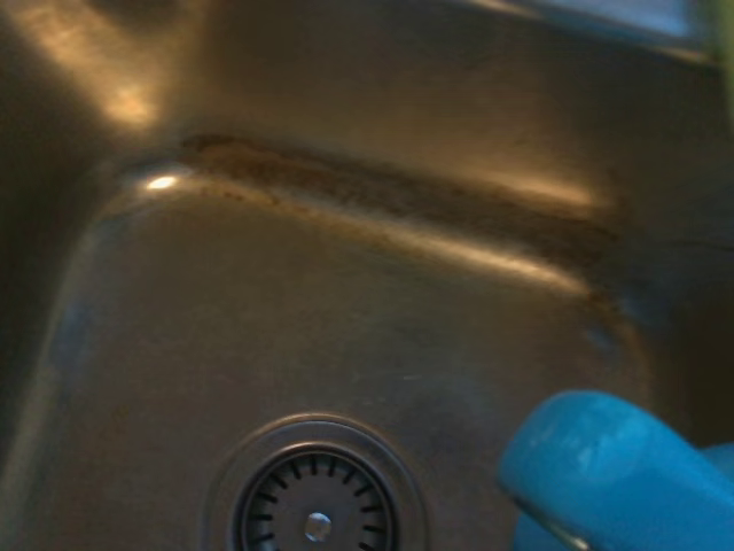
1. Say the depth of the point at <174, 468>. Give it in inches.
The point at <174, 468> sits about 13.6 in away.
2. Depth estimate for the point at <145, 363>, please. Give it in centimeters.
That's 35.3 cm.
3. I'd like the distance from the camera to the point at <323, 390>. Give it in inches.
Estimated at 13.9 in.
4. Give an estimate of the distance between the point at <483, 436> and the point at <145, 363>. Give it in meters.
About 0.177 m.
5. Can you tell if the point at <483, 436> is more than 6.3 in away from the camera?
Yes.
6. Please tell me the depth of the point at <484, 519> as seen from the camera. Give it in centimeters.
It's 34.5 cm away.
